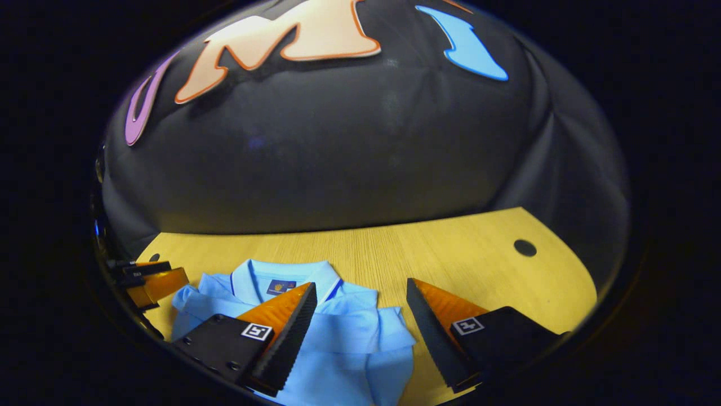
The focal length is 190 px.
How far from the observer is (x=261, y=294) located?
7.51 inches

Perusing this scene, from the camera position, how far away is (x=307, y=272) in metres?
0.22

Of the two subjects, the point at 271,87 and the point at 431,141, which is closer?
the point at 271,87

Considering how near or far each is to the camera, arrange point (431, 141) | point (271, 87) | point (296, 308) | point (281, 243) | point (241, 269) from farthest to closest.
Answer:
1. point (281, 243)
2. point (431, 141)
3. point (241, 269)
4. point (271, 87)
5. point (296, 308)

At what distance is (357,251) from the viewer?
10.62 inches

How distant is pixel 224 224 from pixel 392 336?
14.57 inches

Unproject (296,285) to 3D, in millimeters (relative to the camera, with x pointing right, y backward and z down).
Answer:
(-87, -208, 118)

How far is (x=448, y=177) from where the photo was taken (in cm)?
29.6

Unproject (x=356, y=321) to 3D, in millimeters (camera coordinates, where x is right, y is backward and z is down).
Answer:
(-5, -148, 130)

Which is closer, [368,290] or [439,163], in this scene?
[368,290]

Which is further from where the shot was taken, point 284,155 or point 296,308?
point 284,155

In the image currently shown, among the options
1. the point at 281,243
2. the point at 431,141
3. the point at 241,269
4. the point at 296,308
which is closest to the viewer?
the point at 296,308

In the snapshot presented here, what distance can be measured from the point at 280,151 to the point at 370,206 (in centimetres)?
17.9

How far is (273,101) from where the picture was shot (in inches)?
7.35

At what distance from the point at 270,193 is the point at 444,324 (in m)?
0.29

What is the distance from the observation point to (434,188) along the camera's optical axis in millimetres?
305

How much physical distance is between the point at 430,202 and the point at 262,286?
1.059 ft

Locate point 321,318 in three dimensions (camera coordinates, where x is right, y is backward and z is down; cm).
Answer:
(-4.2, -15.3, 13.3)

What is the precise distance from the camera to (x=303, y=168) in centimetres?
25.4

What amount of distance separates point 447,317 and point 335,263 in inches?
7.70

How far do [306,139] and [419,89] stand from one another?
0.19 meters

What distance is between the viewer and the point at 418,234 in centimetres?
29.6

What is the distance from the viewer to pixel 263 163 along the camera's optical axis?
23.8 cm
